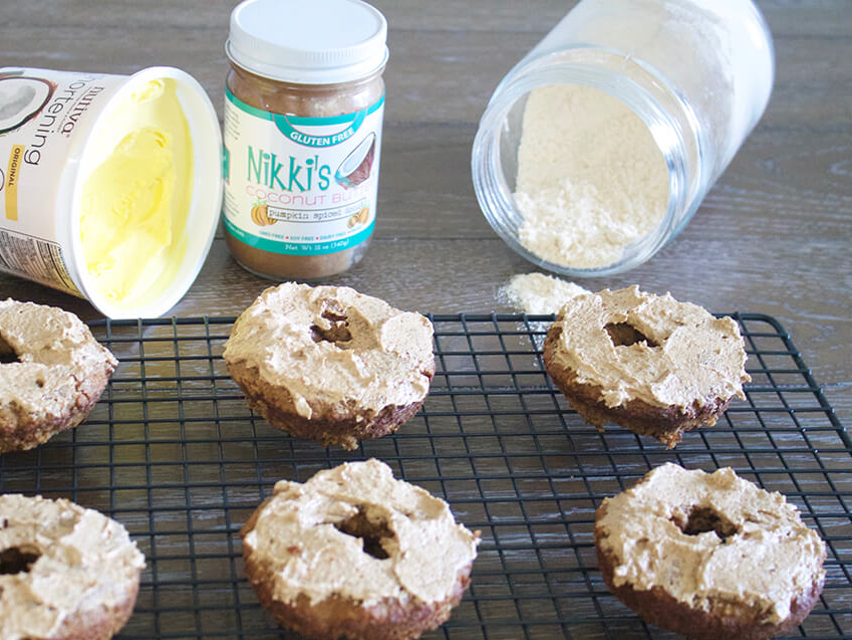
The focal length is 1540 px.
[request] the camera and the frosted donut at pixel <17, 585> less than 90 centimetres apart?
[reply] Yes
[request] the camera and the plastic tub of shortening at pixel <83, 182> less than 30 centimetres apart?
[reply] No
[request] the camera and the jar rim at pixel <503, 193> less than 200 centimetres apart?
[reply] Yes
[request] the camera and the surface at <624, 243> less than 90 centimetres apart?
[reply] Yes
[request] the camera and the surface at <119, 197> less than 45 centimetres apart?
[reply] No
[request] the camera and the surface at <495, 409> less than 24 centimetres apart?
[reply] No
